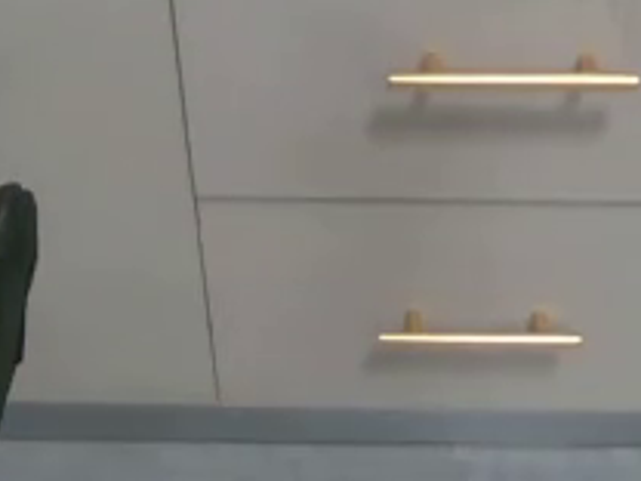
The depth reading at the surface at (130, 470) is 33.1 inches.
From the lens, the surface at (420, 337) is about 30.2 inches away.
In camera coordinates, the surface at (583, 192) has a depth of 26.8 inches.
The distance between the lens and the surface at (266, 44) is 24.2 inches.
